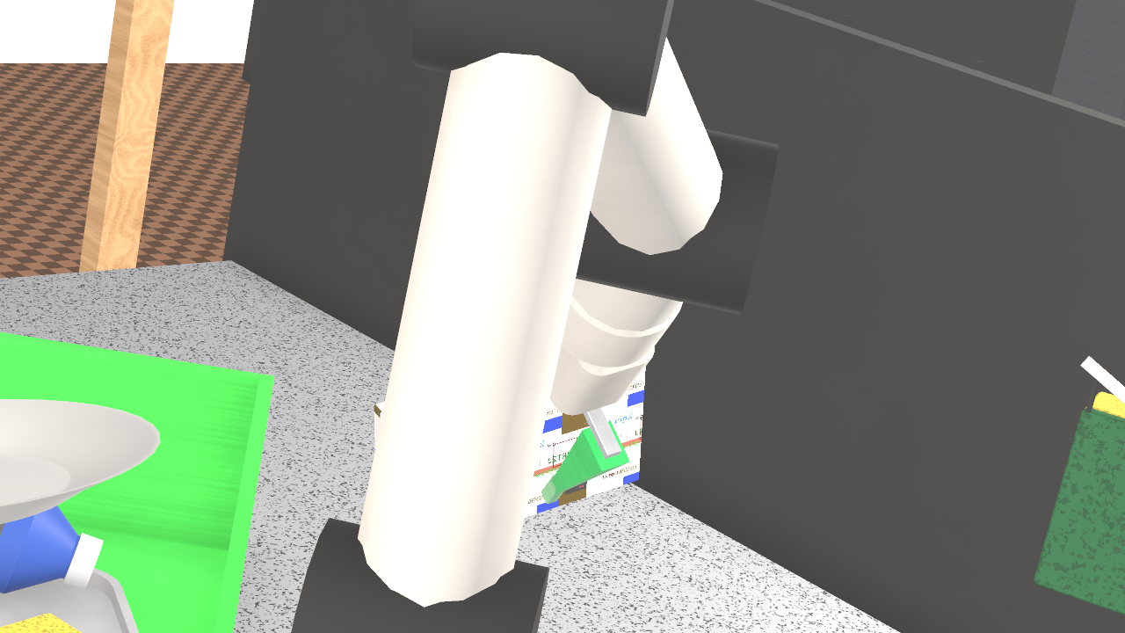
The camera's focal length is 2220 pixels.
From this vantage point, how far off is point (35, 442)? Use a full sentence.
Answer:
Point (35, 442) is at a depth of 1.23 m.
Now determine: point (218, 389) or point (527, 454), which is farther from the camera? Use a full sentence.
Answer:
Ranking point (218, 389) and point (527, 454) by depth, the farther comes out as point (218, 389).
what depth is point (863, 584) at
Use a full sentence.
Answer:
In this image, the depth of point (863, 584) is roughly 1.50 m.
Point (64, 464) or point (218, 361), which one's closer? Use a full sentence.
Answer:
For point (218, 361) versus point (64, 464), closer to the camera is point (64, 464).
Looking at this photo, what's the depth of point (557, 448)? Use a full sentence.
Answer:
The range from the camera to point (557, 448) is 1.36 m.
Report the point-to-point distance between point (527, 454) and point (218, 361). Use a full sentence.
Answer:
Between point (527, 454) and point (218, 361), the distance is 0.85 m.
